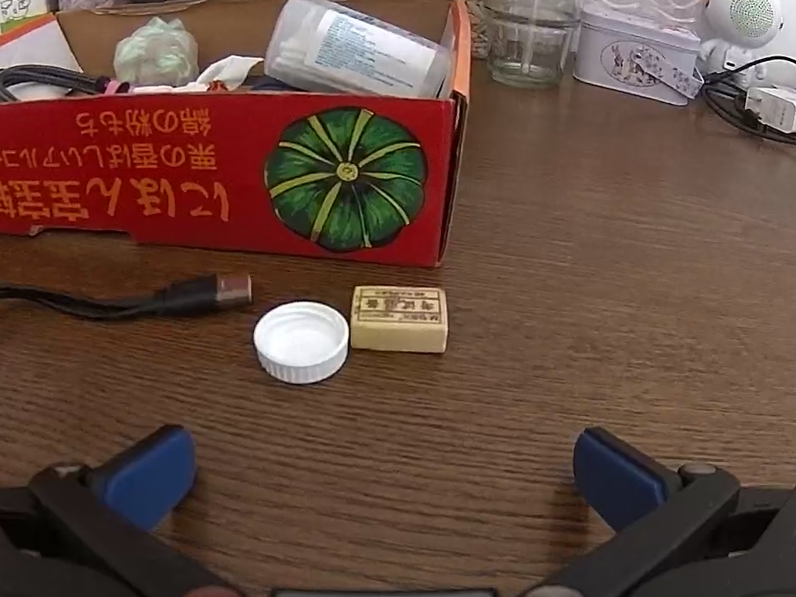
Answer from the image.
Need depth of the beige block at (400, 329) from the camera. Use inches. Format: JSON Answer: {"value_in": 7.4}
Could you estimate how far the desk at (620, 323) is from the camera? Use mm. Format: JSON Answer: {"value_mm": 210}
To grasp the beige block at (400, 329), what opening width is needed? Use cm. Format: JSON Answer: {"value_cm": 3.2}
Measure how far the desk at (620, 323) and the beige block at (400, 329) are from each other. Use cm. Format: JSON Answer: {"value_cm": 8.7}
